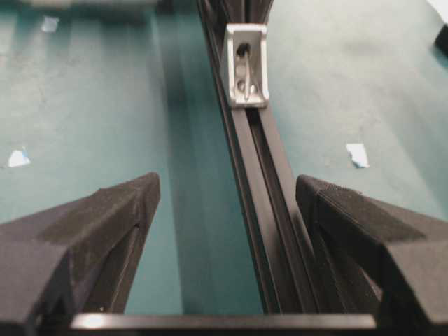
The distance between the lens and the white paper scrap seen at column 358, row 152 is 10 inches.
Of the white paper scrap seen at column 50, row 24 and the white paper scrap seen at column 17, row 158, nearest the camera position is the white paper scrap seen at column 17, row 158.
